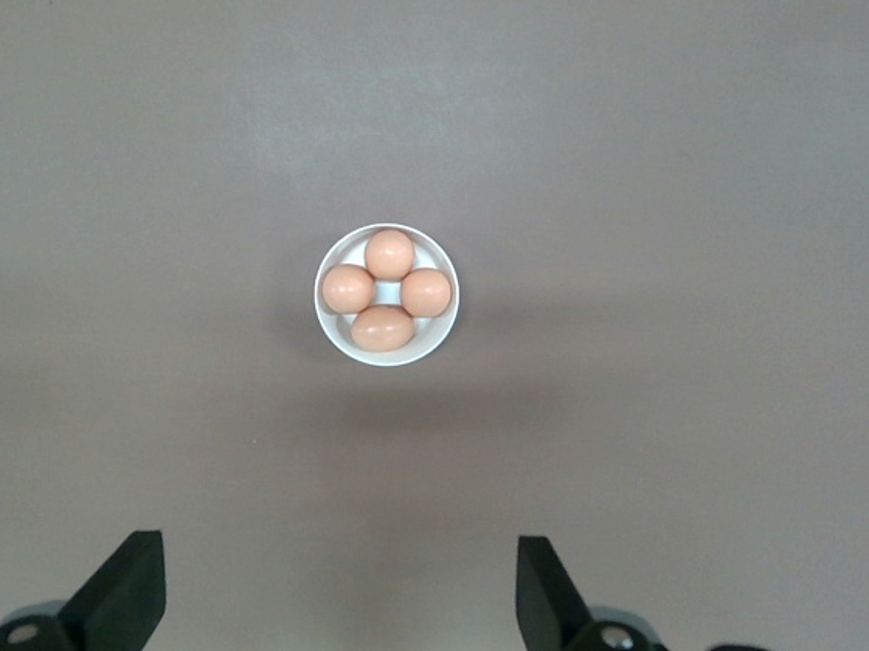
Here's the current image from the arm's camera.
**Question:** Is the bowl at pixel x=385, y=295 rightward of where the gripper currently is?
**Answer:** yes

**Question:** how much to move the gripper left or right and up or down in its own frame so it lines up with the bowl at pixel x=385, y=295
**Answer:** right: 1.4 cm; up: 4.7 cm

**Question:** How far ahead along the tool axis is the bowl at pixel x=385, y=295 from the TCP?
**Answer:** 37.7 cm

